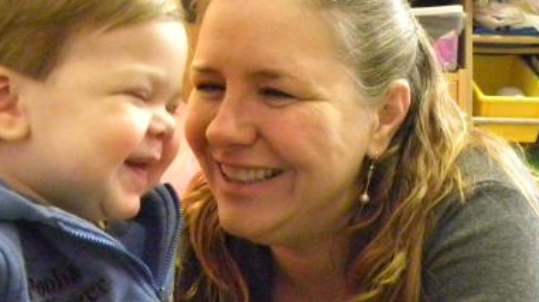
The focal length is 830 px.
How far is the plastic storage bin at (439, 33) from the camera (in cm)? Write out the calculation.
Edges: (420, 7), (455, 70)
Actual size ≈ 17.0 cm
Size in pixels = √((455 − 420)² + (70 − 7)²) = 72 px
Distance from the camera = focal length × actual size ÷ size in pixels = 830 × 17.0 ÷ 72 = 196.0 cm
